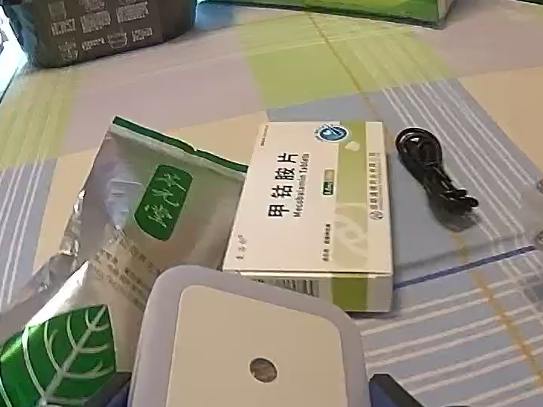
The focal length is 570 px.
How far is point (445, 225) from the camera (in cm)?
28.2
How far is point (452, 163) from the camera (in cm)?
32.0
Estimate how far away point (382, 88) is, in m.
0.393
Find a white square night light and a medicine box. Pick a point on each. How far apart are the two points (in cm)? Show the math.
White square night light: pixel (255, 383), depth ≈ 13.9 cm
Medicine box: pixel (316, 208), depth ≈ 26.4 cm
Gap in the image plane ≈ 5.9 cm
Depth gap = 26.4 - 13.9 = 12.5 cm
Straight-line distance = sqrt(gap in the image plane^2 + depth gap^2) = sqrt(5.9^2 + 12.5^2) = 13.8 cm
